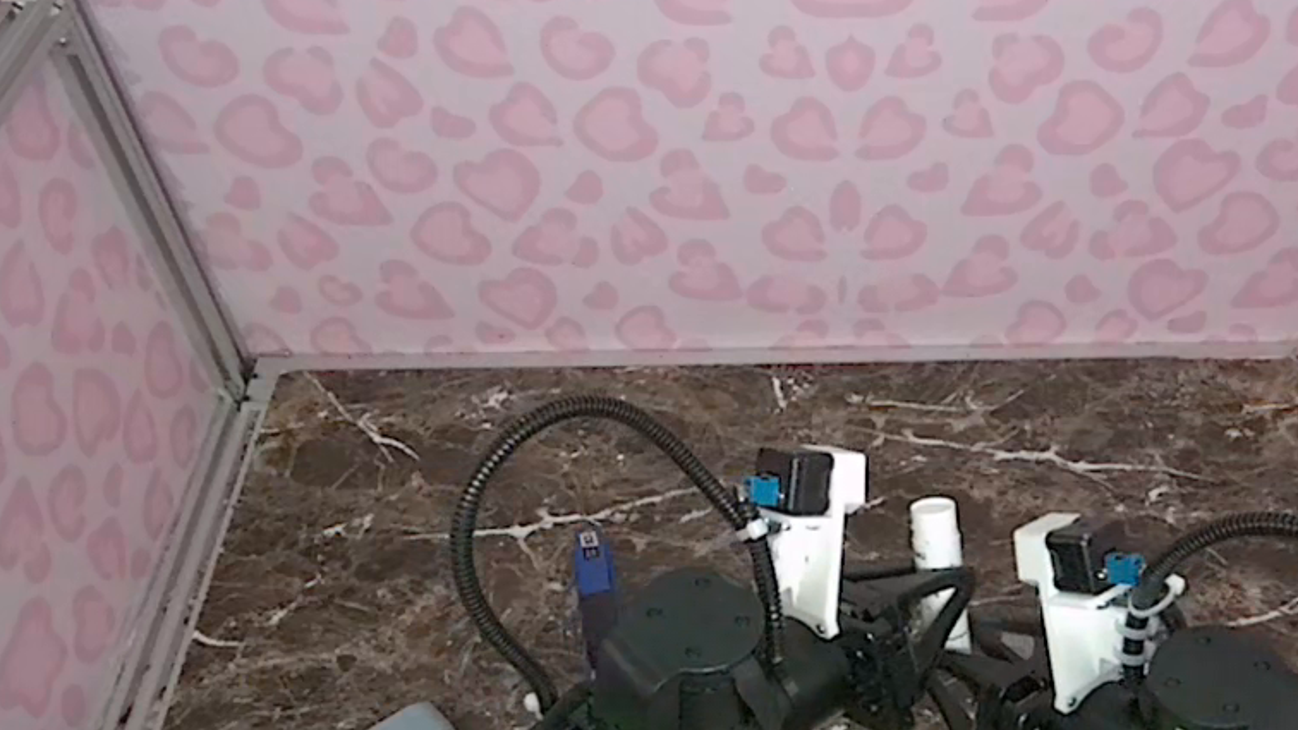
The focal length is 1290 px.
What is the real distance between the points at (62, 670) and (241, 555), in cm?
16.0
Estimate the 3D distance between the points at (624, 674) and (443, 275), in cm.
75.8
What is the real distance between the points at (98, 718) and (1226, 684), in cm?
91.1
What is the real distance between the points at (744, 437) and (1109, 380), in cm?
35.2
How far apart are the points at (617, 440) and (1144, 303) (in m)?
0.519
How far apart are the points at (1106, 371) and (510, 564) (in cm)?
58.0
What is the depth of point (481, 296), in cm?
121.5
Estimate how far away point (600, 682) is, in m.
0.555
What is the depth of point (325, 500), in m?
1.134
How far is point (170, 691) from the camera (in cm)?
102.3
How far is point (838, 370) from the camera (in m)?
1.232
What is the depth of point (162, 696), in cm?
102.7
